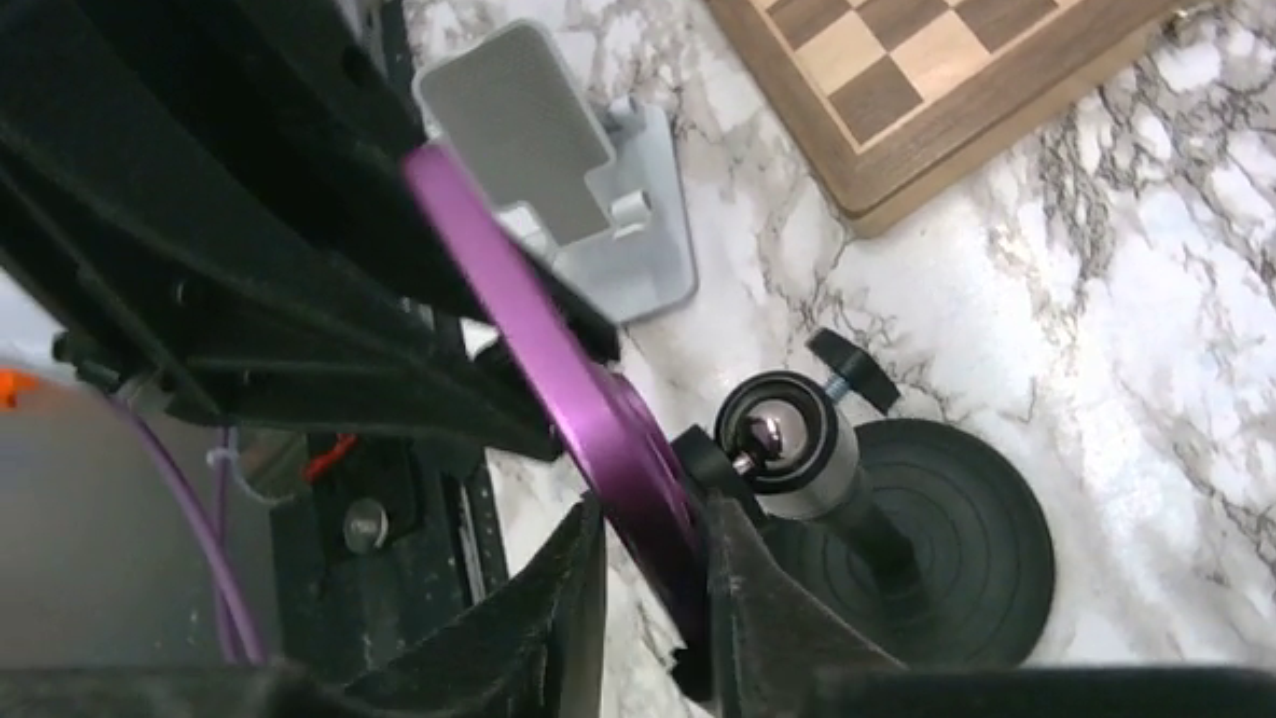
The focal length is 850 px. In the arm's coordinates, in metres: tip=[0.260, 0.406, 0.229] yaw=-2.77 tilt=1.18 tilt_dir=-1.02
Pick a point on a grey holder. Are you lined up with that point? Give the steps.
Grey holder: at (583, 184)
Going straight down, the gripper lands at: (895, 579)
Offset right in the image ≈ -0.111 m
Offset up in the image ≈ 0.168 m
Image right, in the arm's axes = (cos(yaw), sin(yaw)) = (cos(-2.77), sin(-2.77)) = (-0.932, -0.363)
Image up, in the arm's axes = (-sin(yaw), cos(yaw)) = (0.363, -0.932)
Move = offset right · image right + offset up · image up = -0.111 · (-0.932, -0.363) + 0.168 · (0.363, -0.932) = (0.164, -0.116) m
Goal = tip + move = (0.260, 0.406) + (0.164, -0.116) = (0.424, 0.290) m
Length of the move = √(0.164² + (-0.116)²) = 0.201 m
Lined up (within 0.02 m)? 0.201 ≥ 0.02, so no
